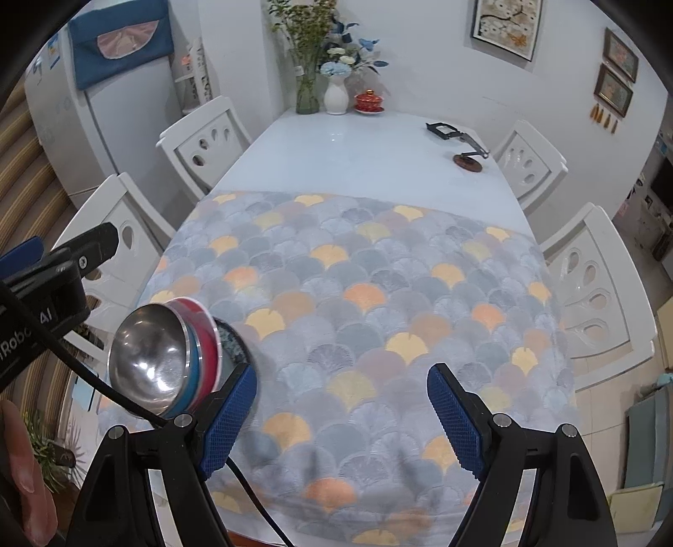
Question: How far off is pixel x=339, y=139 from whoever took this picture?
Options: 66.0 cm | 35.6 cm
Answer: 66.0 cm

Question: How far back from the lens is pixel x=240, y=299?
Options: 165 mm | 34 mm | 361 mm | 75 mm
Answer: 361 mm

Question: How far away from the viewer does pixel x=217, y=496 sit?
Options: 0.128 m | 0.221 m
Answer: 0.221 m

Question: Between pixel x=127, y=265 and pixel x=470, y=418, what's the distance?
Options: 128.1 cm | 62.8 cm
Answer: 62.8 cm

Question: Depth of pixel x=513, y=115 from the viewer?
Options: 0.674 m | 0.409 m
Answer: 0.674 m

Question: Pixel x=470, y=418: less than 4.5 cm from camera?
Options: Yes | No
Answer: No

